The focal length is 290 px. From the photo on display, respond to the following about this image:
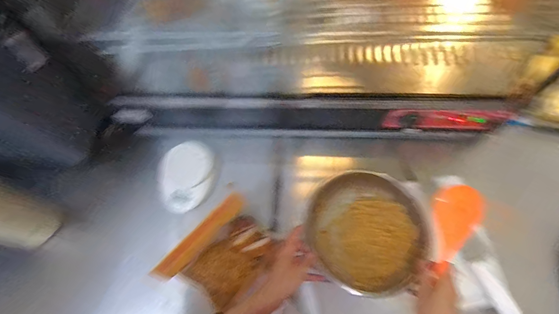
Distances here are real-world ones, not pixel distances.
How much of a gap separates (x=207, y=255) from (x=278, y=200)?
17.8cm

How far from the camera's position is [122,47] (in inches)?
22.31

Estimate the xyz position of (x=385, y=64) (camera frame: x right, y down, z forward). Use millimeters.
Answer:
(222, -195, 616)

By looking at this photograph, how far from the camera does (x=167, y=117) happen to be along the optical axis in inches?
25.60

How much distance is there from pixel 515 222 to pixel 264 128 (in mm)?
710

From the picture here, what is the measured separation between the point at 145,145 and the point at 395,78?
0.583 metres

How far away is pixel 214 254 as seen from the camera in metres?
0.551

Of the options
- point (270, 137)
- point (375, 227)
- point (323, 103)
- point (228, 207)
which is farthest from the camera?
point (270, 137)

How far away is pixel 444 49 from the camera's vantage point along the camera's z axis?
61.8 cm

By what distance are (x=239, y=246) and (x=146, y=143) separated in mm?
341

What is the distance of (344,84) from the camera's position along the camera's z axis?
1.968ft

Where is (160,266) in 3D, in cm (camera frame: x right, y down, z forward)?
(-17.6, 16.2, 43.0)

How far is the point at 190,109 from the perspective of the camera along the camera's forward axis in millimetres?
627

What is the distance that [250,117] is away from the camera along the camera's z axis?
0.664 metres

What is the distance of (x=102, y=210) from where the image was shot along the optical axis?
27.85 inches

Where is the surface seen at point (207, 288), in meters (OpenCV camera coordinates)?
(-0.131, 0.238, 0.525)

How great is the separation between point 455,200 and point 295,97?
1.100 ft

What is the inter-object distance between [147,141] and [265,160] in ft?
0.935

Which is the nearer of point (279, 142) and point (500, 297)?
point (500, 297)

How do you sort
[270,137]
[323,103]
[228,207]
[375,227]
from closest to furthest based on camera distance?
1. [228,207]
2. [375,227]
3. [323,103]
4. [270,137]

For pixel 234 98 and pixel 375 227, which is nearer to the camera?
pixel 375 227

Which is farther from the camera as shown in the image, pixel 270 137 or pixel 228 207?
pixel 270 137

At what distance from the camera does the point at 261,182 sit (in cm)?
66.3
